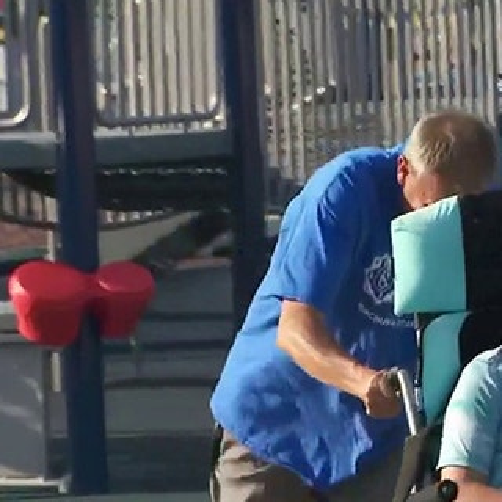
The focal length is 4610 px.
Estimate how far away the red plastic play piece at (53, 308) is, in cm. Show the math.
Opposite edges: (48, 260), (48, 346)
True size: about 29.3 cm
Apparent size = 346 - 260 = 86 px
Distance = focal length * true size / apparent size = 4610 * 29.3 / 86 = 1570.6 cm
